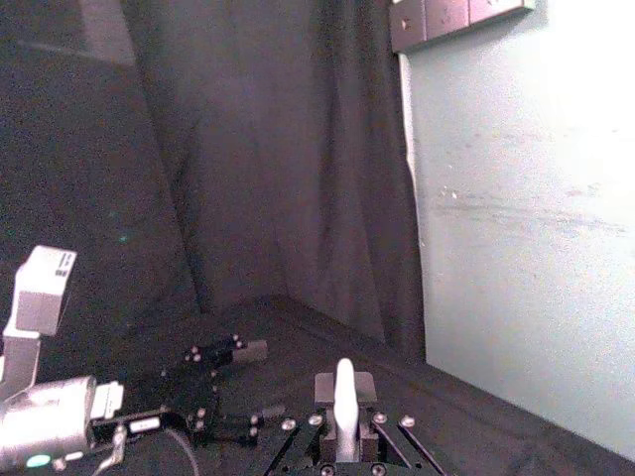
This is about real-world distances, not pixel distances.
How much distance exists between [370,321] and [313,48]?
61.4 centimetres

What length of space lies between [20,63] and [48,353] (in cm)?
48.1

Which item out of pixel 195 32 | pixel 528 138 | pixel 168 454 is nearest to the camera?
pixel 168 454

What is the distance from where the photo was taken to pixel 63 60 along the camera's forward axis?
0.616 metres

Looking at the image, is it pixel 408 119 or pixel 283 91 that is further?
pixel 408 119

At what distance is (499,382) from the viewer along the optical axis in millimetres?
813

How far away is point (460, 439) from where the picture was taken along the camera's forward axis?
398 mm

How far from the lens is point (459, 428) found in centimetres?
41.2

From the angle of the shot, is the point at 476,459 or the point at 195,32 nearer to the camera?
the point at 476,459

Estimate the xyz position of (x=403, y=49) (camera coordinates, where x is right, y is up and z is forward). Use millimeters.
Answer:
(172, 378, 774)

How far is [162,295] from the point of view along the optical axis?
764 mm

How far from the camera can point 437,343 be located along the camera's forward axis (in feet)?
3.045

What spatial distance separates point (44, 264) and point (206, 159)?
21.54 inches

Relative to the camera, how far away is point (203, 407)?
318 millimetres

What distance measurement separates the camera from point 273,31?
2.444 ft

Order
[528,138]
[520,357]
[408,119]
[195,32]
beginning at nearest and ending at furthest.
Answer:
1. [528,138]
2. [195,32]
3. [520,357]
4. [408,119]

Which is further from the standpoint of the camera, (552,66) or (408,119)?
(408,119)

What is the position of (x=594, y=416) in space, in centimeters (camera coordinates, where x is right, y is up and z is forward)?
(48.2, -31.0, 67.2)

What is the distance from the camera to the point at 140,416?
31.0 cm

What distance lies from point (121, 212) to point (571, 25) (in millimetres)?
784

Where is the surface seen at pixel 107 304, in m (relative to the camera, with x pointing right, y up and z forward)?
(-0.386, -0.123, 0.716)

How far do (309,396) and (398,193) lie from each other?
0.493 metres

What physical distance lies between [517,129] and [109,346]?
82.7 cm
